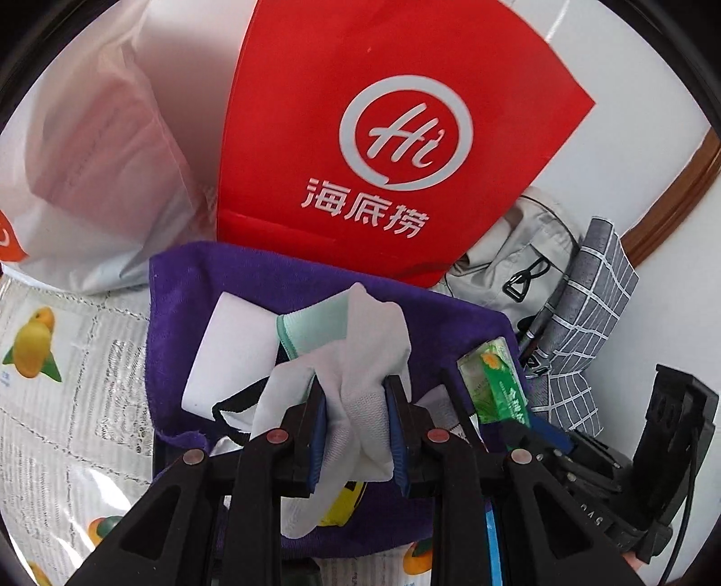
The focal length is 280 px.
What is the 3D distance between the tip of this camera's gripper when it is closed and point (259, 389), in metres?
0.06

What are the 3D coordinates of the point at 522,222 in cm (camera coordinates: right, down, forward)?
(17.0, -9.3, 23.6)

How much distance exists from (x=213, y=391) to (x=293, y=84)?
6.87 inches

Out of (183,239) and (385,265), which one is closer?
(183,239)

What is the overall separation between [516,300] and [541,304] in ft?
0.14

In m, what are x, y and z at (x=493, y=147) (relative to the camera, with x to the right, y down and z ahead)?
(0.094, -0.113, 0.147)

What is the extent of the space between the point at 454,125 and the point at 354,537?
264mm

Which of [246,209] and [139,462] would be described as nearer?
[139,462]

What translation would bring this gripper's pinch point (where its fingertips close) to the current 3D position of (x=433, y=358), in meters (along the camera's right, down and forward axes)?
(0.077, 0.010, 0.134)

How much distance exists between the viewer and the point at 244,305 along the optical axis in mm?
173

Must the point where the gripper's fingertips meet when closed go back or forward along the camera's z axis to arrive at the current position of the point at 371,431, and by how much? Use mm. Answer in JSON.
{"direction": "back", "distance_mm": 33}

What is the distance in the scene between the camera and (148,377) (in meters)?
0.13

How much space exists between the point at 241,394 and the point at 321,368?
6.4 cm

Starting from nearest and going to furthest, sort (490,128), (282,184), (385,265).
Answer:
(490,128) < (282,184) < (385,265)

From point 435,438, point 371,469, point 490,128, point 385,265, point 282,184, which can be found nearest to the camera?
point 435,438

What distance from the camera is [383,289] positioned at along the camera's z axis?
0.24 metres

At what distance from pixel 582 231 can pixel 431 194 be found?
21.5cm

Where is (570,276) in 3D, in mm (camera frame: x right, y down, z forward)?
(242, -41, 242)

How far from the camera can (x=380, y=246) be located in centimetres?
22.9

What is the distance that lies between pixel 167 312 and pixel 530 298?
0.36 meters

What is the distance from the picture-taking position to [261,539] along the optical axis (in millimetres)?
37

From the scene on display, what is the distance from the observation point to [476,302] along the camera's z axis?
307 millimetres

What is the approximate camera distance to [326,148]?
151 mm

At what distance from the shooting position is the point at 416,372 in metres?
0.25

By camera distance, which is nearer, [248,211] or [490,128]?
[490,128]

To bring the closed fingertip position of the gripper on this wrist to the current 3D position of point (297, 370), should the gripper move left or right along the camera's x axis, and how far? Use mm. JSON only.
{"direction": "left", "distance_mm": 23}

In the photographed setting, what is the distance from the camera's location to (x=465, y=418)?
238 millimetres
